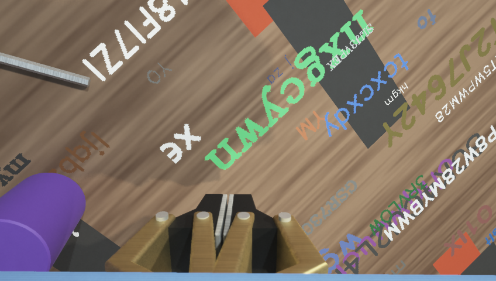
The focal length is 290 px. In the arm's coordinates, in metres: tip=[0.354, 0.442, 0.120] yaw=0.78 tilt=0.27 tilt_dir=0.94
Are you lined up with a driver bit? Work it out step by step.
Driver bit: pixel (44, 69)
Where the gripper would land: (217, 186)
Offset right in the picture ≈ -0.075 m
Offset up in the picture ≈ 0.065 m
Picture right, in the arm's axes = (cos(yaw), sin(yaw)) = (cos(0.78), sin(0.78)) = (0.711, 0.703)
Picture up, in the arm's axes = (-sin(yaw), cos(yaw)) = (-0.703, 0.711)
Move = offset right × picture right + offset up × picture up = -0.075 × (0.711, 0.703) + 0.065 × (-0.703, 0.711) = (-0.099, -0.007) m
Target = tip + move = (0.354, 0.442) + (-0.099, -0.007) = (0.255, 0.435) m
Distance to move = √((-0.099)² + (-0.007)²) = 0.099 m
Lined up (within 0.02 m)? 0.099 ≥ 0.02, so no
